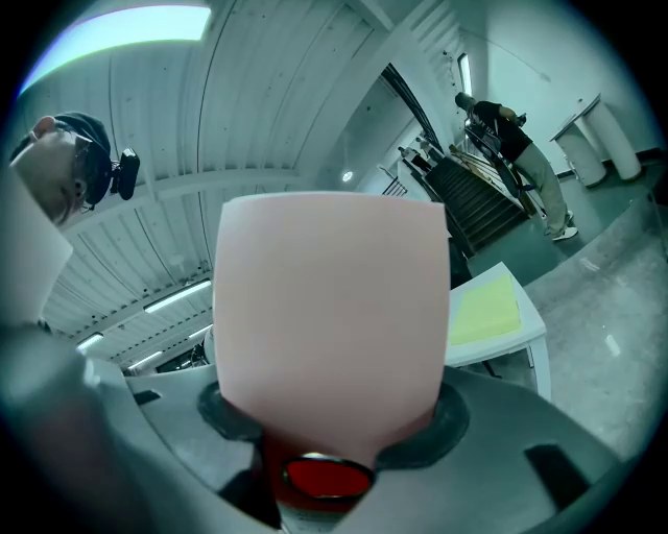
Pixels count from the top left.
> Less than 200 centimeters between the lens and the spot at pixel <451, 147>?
no
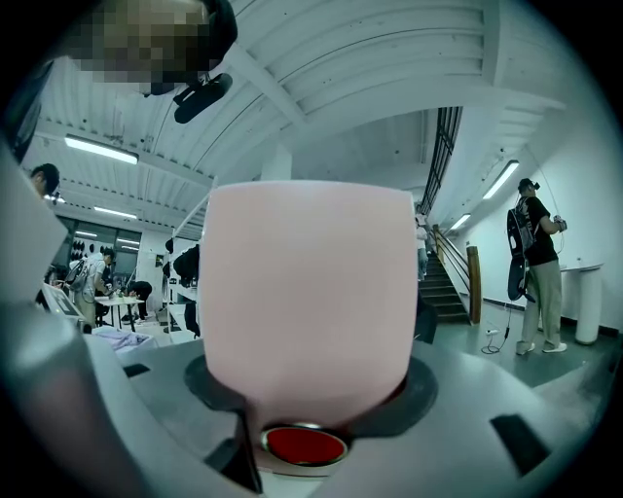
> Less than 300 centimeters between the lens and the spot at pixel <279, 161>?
yes
